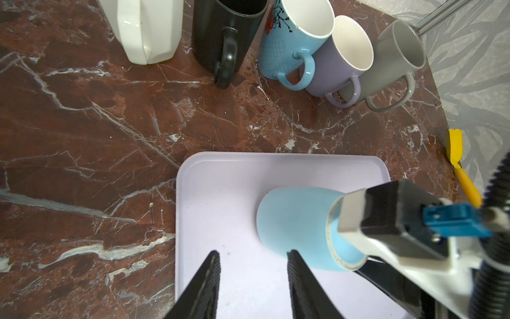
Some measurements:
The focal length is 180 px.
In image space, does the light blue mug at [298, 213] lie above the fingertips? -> Yes
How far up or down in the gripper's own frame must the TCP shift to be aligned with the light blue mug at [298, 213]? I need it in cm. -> 3.3 cm down
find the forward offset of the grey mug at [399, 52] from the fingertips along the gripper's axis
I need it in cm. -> 23.4 cm
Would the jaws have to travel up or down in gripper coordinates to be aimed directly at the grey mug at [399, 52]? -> Up
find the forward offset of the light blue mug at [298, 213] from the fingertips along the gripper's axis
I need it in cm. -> 7.0 cm
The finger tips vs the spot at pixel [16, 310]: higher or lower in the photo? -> Higher
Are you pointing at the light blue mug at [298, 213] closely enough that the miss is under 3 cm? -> No
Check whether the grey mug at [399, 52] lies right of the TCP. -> Yes
